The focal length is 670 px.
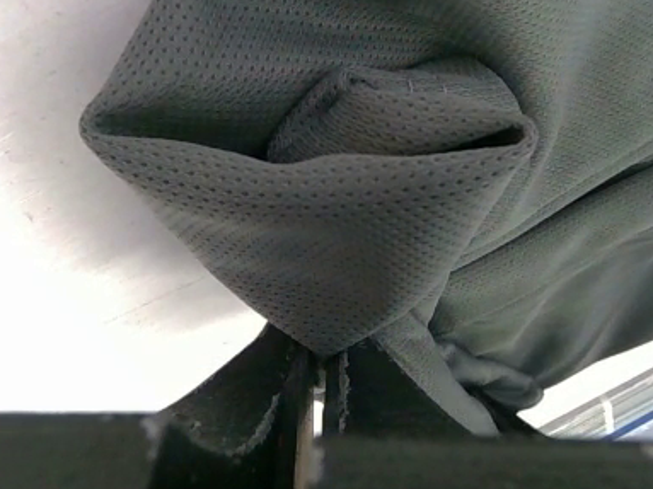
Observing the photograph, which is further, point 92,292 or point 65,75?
point 92,292

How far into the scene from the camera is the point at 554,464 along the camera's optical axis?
0.032m

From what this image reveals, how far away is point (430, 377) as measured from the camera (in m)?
0.171

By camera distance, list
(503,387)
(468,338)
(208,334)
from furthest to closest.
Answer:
(503,387), (468,338), (208,334)

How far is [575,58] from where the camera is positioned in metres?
0.122

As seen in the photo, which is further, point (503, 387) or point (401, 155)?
point (503, 387)

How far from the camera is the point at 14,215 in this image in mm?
111

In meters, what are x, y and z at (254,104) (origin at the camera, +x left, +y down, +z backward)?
(0.011, -0.022, -0.104)

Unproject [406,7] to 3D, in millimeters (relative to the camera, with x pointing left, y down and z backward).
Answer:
(-12, -37, -102)

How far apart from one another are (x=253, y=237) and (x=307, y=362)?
0.066 feet

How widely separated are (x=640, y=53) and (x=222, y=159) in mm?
92

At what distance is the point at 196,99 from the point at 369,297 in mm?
41

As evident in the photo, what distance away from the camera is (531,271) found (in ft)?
0.568

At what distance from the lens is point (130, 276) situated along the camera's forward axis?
0.437 ft

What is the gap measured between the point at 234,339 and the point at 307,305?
0.060 meters

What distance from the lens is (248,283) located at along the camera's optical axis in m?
0.108

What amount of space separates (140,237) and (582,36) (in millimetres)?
90

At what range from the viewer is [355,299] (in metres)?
0.108

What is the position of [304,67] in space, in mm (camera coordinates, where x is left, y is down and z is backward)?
(3, -27, -102)

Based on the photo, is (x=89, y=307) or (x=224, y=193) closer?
(x=224, y=193)

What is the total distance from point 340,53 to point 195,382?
103 millimetres

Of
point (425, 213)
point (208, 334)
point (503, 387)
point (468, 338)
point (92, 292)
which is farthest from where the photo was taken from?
point (503, 387)

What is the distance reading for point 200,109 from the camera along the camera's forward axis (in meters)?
0.101
